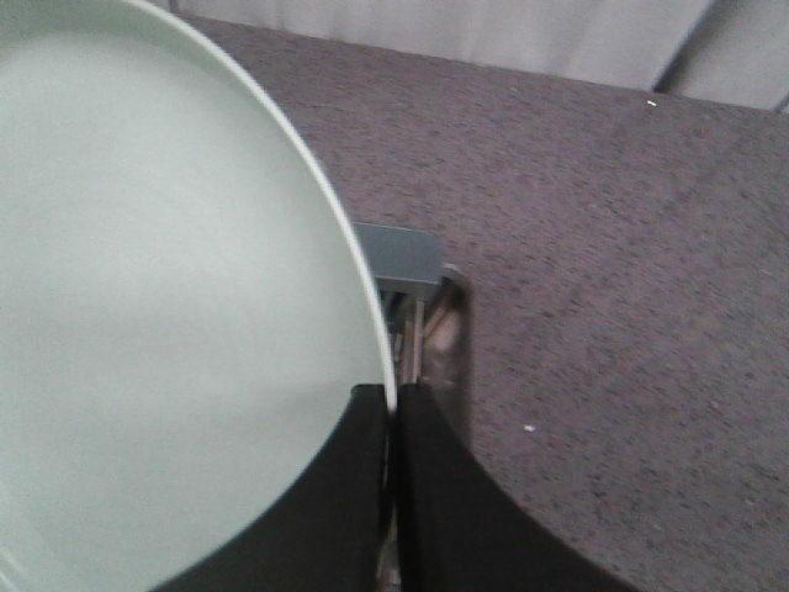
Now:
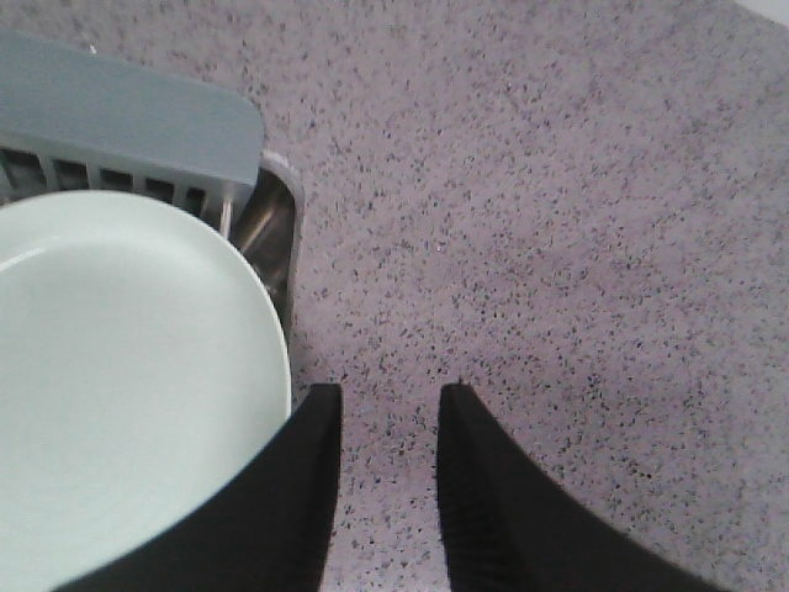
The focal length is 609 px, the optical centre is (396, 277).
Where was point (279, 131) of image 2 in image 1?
[452, 250]
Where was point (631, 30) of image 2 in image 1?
[698, 152]
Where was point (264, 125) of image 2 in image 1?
[441, 247]
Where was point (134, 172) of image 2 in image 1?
hidden
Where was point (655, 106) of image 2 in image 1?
[729, 204]
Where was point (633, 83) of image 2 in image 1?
[706, 189]
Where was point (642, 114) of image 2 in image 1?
[719, 210]
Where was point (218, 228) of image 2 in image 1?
[415, 319]
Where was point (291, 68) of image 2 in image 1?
[454, 211]
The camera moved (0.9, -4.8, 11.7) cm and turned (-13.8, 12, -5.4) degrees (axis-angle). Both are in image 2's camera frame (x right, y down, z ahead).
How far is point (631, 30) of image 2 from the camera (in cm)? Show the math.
Match in image 1: (698, 152)
Lens distortion: small
With the camera's turn undone = (698, 152) rotated by (13.8, -12, 5.4) degrees = (584, 29)
Disparity in x = 584 - 631 = -47 px
Pixels from centre = 584 - 396 = 188 px
Depth = (focal length * move right - pixels from centre * move ahead) / disparity = (609 * 0.9 - 188 * 11.7) / (-47) = (548.1 - 2199.6) / (-47) = -1651.5 / (-47) = 35.1 cm
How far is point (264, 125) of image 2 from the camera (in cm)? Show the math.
Match in image 1: (441, 247)
Lens distortion: small
With the camera's turn undone = (441, 247) rotated by (13.8, -12, 5.4) degrees = (322, 93)
Disparity in x = 322 - 264 = 58 px
Pixels from centre = 322 - 396 = -74 px
Depth = (focal length * move right - pixels from centre * move ahead) / disparity = (609 * 0.9 - (-74) * 11.7) / 58 = (548.1 - (-865.8)) / 58 = 1413.9 / 58 = 24.4 cm
